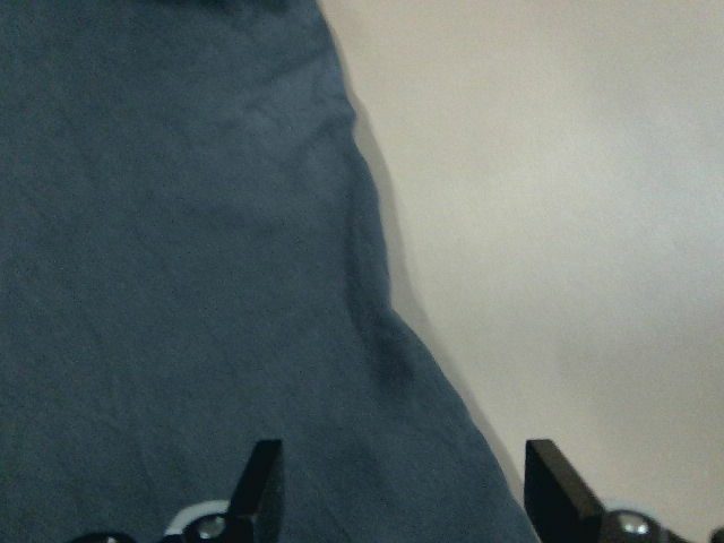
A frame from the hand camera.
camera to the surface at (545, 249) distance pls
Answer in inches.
About 9.6 in.
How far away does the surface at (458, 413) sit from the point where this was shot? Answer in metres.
I'd estimate 0.224 m.
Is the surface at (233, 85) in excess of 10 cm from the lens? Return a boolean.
true
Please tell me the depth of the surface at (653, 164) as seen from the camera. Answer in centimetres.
It's 25.1 cm away.
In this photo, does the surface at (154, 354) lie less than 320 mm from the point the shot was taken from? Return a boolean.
true
